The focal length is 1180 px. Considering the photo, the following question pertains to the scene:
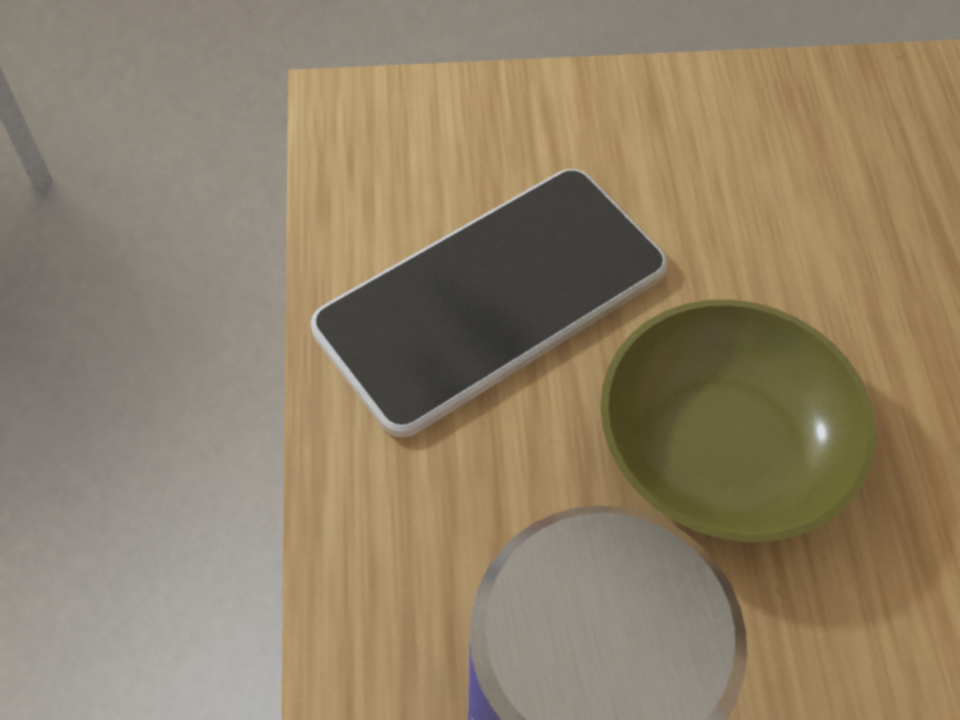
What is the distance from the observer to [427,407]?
46.1 centimetres

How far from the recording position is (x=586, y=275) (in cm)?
49.4

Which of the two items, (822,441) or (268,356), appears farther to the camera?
(268,356)

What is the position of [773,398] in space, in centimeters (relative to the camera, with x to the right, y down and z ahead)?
(11.7, 1.5, 47.0)

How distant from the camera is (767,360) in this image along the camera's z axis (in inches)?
18.59

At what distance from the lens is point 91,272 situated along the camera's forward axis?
5.099 feet

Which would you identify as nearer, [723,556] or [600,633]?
[600,633]

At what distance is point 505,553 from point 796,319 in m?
0.196

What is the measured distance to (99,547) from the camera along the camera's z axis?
1.358 m

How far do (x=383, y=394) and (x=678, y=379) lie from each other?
0.118 m

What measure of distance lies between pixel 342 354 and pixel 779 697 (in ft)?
0.685

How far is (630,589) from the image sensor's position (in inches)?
12.50

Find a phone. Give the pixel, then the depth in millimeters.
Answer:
(486,300), 487 millimeters

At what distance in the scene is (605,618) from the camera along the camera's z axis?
313mm

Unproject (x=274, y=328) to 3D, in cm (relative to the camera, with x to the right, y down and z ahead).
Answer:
(-26.3, -4.0, 151.4)

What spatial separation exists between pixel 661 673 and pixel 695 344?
0.193 meters

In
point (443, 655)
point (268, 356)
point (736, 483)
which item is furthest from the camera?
point (268, 356)

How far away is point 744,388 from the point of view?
47.2 centimetres
